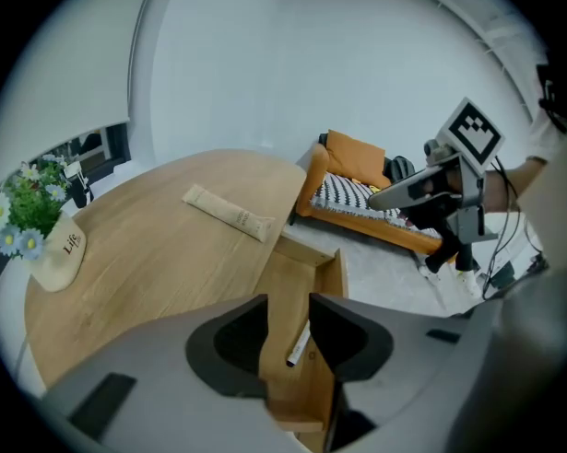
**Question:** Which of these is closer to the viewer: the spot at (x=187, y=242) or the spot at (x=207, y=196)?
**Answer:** The spot at (x=187, y=242)

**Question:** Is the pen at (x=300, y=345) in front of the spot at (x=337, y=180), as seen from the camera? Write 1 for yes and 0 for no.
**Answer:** 1

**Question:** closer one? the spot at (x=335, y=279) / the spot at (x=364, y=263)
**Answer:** The spot at (x=335, y=279)

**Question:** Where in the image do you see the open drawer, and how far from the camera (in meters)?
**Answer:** (x=290, y=273), 0.34 metres

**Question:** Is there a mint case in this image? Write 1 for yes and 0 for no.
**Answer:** 0

